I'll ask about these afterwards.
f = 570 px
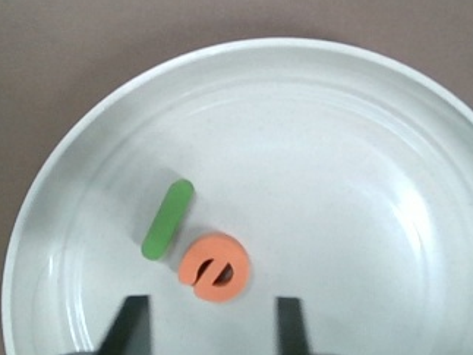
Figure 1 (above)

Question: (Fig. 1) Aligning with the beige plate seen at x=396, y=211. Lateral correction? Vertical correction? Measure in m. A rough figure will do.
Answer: right: 0.07 / up: 0.02

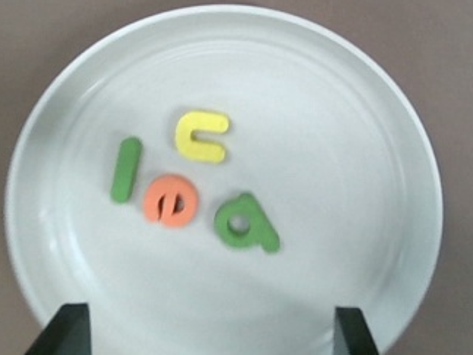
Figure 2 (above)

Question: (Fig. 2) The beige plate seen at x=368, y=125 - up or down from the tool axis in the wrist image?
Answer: up

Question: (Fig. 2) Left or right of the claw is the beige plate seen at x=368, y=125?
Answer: right

